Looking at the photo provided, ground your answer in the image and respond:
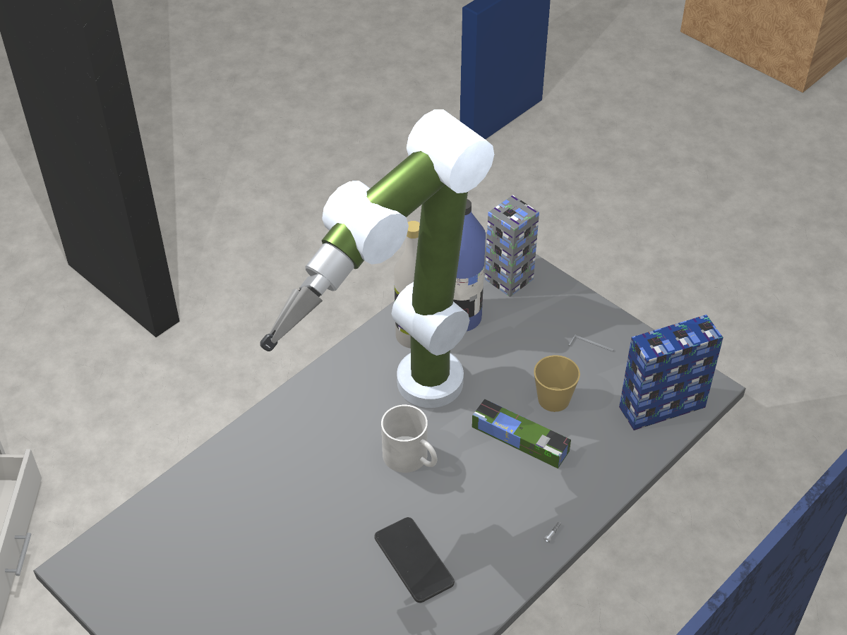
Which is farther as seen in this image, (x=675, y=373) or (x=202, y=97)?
(x=202, y=97)

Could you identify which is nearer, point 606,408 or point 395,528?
point 395,528

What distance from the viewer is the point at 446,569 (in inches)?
87.40

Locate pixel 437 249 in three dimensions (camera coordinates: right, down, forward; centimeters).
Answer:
(2.4, -11.7, 220.9)

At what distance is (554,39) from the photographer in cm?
441.5

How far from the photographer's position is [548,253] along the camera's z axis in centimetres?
370.8

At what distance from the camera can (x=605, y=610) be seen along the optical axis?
2927mm

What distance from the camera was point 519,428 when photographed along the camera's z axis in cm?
238.7

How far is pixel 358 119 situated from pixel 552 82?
663mm

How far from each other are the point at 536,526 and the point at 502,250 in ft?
1.950

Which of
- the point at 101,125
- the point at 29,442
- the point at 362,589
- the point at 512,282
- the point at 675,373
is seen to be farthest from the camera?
the point at 29,442

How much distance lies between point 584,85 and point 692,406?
2021 mm

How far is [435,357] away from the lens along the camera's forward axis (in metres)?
2.398

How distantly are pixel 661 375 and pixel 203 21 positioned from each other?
2721mm

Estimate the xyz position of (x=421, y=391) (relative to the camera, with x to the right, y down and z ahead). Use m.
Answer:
(-0.003, 0.142, 2.452)

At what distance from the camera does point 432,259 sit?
222.6cm

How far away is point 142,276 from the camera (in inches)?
130.44
